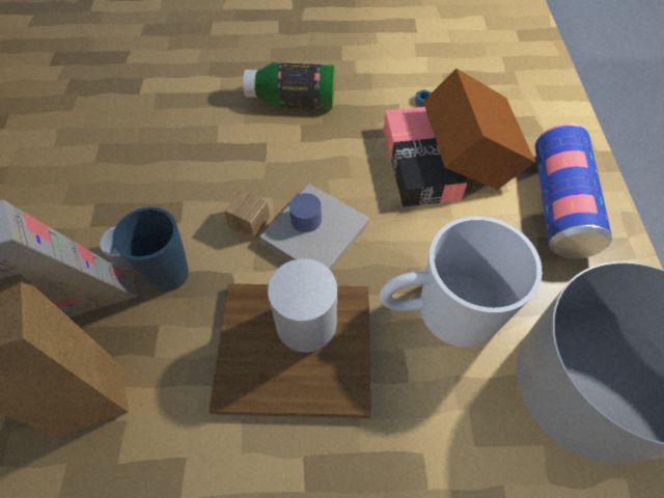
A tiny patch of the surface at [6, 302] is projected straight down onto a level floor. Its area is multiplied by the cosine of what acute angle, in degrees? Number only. 0
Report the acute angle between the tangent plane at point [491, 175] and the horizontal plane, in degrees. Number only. 90
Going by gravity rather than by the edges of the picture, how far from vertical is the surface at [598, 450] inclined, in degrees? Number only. 2
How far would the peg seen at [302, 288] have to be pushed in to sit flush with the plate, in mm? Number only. 67
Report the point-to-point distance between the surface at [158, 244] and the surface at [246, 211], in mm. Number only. 86
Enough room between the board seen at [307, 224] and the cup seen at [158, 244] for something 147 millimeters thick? no
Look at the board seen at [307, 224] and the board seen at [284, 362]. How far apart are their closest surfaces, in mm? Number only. 8
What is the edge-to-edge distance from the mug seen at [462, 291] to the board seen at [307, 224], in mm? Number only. 66
